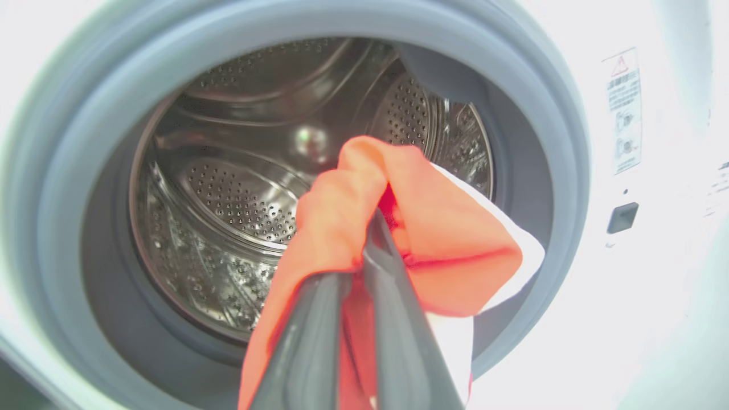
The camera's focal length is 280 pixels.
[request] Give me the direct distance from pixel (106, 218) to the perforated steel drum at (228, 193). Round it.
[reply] approx. 39 cm
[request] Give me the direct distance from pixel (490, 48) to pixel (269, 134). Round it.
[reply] approx. 42 cm
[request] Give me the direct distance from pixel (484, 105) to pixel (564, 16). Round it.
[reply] approx. 7 cm
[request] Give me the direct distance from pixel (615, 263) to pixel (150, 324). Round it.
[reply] approx. 37 cm
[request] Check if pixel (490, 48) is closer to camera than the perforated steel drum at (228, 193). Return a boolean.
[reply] true
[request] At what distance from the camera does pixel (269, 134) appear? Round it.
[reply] approx. 48 cm
